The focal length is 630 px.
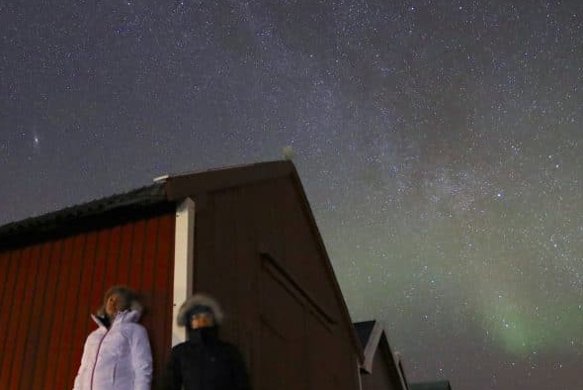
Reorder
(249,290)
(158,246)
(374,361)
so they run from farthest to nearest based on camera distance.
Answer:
(374,361), (249,290), (158,246)

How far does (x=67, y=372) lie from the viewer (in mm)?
6909

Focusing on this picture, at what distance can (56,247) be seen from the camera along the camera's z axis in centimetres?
781

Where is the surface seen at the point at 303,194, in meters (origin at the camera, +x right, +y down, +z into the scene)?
(0.18, 0.02, 11.84)

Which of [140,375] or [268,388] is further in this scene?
[268,388]

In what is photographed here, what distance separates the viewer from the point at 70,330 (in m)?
7.18

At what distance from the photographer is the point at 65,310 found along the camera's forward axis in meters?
7.33

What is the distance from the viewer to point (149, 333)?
6.65m

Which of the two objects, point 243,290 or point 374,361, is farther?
point 374,361

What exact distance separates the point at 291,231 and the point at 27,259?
4541mm

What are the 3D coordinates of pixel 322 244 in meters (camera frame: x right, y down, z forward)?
(0.55, 1.01, 12.65)

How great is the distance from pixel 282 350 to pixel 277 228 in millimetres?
2005

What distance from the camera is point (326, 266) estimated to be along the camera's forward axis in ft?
42.2

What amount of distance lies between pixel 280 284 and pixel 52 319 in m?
3.62

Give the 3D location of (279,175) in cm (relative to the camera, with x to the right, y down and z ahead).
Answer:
(-24, -29, 1051)

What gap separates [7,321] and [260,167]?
13.9ft

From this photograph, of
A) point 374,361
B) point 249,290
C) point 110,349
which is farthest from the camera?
point 374,361

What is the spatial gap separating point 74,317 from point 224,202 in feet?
7.91

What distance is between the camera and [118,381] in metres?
5.60

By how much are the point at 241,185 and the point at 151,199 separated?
204 centimetres

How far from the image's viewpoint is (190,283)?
6.75m

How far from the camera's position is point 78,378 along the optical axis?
571 centimetres
